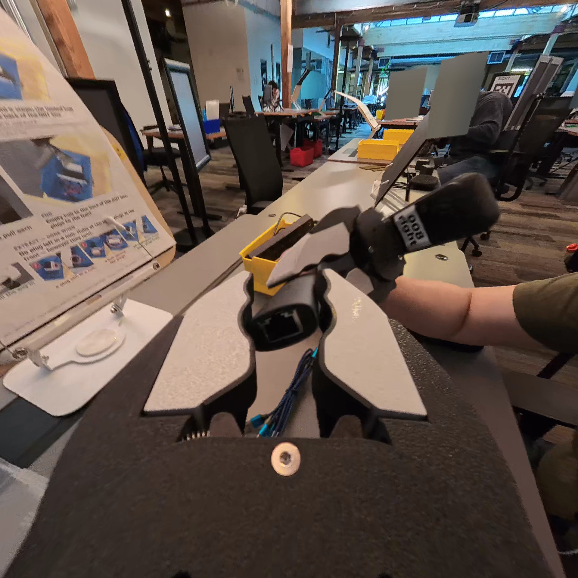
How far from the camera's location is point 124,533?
0.04m

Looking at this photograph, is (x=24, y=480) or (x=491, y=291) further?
(x=491, y=291)

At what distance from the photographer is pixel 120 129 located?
758 millimetres

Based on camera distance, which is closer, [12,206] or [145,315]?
[12,206]

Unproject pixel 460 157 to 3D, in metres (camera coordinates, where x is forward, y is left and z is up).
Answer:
(1.823, -1.289, 0.990)

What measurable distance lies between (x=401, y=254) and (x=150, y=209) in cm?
40.6

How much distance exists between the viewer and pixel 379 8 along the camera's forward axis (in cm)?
473.0

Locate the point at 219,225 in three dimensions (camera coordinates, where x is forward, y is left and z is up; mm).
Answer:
(2553, 727, 674)

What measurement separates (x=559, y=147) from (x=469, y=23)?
11.507 feet

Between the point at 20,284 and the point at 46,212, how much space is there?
9.2 centimetres

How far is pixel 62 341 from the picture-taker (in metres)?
0.44

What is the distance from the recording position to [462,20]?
4852 mm

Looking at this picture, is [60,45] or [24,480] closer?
[24,480]

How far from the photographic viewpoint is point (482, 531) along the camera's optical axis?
0.04 metres

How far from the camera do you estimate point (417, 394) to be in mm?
67

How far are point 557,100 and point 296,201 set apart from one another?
1.90m

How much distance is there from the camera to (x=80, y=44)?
201.0 centimetres

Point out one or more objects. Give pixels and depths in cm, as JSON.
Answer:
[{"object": "white stand", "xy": [141, 330], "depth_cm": 47.0}, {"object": "grey USB hub", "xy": [286, 315], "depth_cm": 9.3}, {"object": "yellow bin", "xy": [262, 263], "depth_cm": 49.7}, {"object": "grey table", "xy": [328, 187], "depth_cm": 135.4}]
